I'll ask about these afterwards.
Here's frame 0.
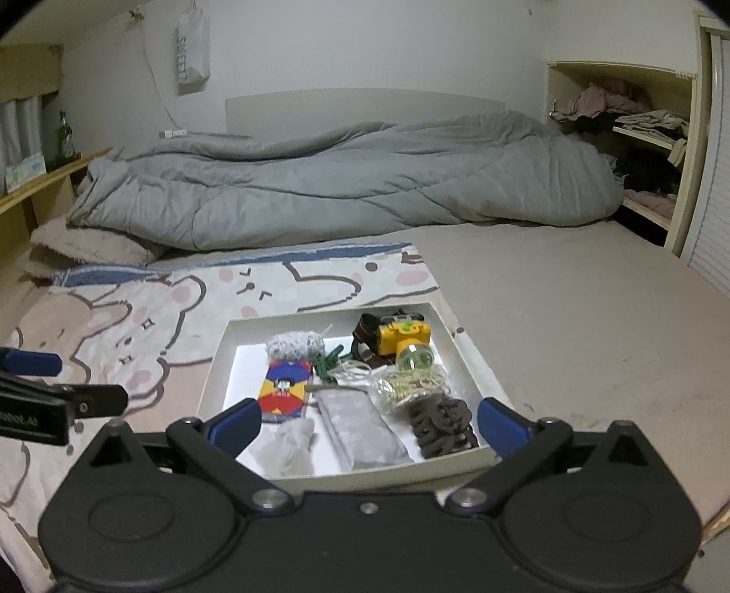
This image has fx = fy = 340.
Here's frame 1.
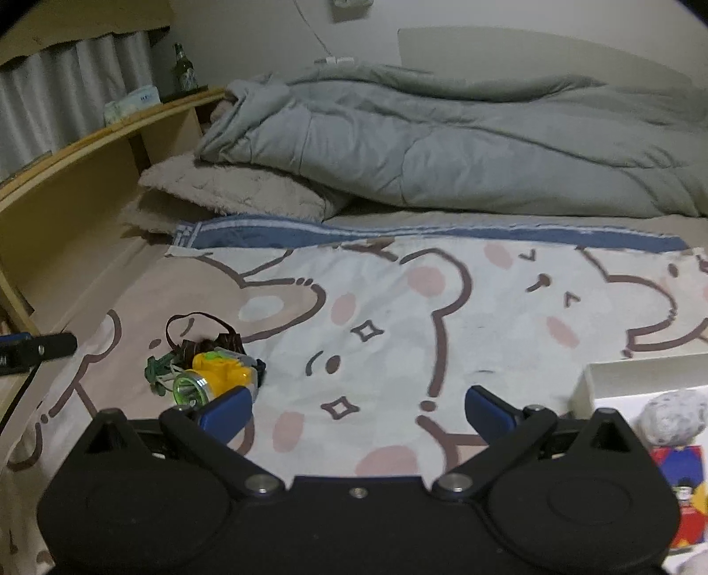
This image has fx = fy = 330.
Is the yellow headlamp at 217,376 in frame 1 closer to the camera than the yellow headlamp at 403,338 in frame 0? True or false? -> True.
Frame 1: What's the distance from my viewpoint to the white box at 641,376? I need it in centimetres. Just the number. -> 21.2
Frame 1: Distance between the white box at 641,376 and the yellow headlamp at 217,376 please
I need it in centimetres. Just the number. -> 40.2
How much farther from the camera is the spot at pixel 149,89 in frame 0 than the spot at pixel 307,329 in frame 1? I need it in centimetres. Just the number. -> 53.5
